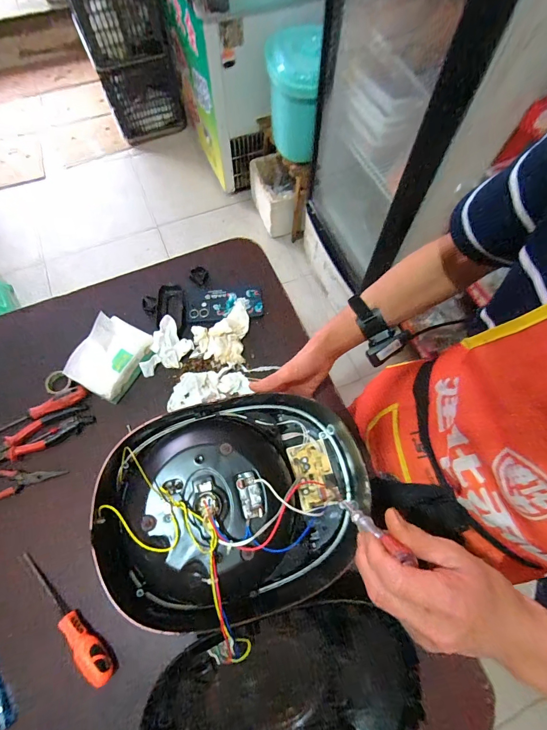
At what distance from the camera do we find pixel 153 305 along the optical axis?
2.300 feet

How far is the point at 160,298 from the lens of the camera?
69.1 centimetres

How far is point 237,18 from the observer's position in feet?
3.91

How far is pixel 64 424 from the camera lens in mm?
601

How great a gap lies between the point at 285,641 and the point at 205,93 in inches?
75.46

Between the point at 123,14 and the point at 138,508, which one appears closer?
the point at 138,508

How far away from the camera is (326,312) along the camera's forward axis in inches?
62.16

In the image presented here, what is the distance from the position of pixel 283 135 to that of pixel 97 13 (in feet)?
3.61

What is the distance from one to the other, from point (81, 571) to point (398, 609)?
514 millimetres

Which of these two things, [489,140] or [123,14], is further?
[123,14]

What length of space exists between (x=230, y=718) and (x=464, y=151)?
1118mm

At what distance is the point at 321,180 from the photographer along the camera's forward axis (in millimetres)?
1461

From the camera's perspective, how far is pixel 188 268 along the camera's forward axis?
72.5cm

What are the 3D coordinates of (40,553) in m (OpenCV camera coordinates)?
(-0.386, 0.311, 0.545)

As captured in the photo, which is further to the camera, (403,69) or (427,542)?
(403,69)

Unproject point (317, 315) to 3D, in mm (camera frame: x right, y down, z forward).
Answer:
(208, -233, 1563)

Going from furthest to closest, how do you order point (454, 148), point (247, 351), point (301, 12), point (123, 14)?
point (123, 14) → point (301, 12) → point (454, 148) → point (247, 351)

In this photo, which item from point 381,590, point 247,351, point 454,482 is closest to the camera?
point 381,590

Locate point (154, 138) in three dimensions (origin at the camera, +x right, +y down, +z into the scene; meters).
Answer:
(-0.711, -1.352, 1.967)

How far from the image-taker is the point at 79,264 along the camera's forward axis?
1568 millimetres

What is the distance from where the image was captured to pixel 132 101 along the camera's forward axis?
71.00 inches

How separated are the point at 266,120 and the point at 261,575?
68.74 inches

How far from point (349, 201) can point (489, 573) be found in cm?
134.1
